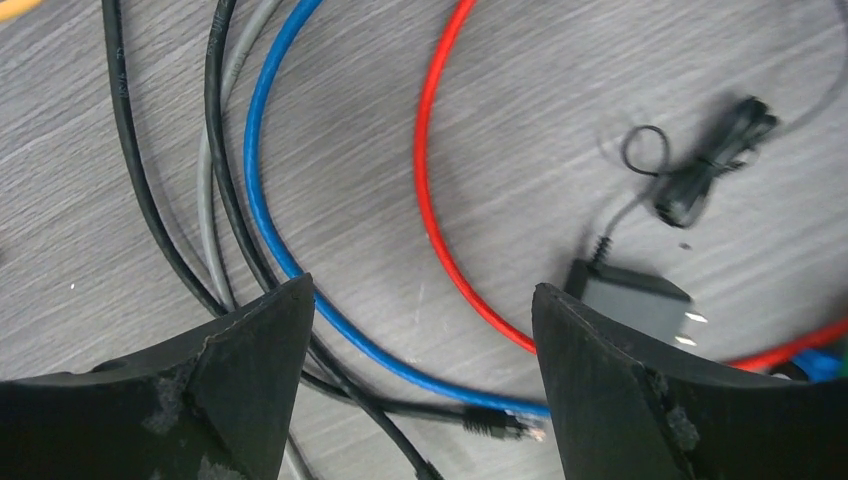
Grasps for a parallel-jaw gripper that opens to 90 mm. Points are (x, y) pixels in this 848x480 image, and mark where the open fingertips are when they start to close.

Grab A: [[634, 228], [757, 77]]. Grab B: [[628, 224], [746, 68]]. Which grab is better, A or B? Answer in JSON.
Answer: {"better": "A", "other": "slips"}

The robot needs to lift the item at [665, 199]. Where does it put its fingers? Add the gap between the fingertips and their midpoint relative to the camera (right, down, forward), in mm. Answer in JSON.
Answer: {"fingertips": [[646, 235], [770, 89]], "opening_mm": 79, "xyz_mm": [127, -34, 195]}

